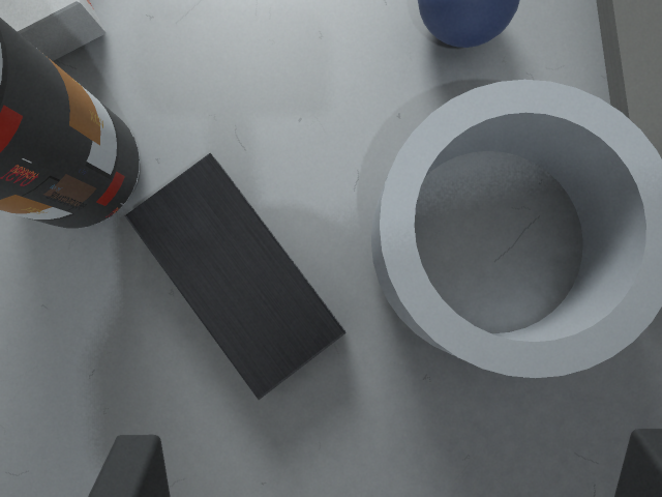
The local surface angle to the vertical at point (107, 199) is 0°.
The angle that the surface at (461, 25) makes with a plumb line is 25°.
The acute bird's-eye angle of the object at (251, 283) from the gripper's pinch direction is 53°.
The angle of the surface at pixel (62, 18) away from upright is 1°.
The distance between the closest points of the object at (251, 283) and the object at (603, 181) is 2.1cm.
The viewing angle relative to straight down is 6°.
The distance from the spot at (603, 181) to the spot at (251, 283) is 13.4cm.
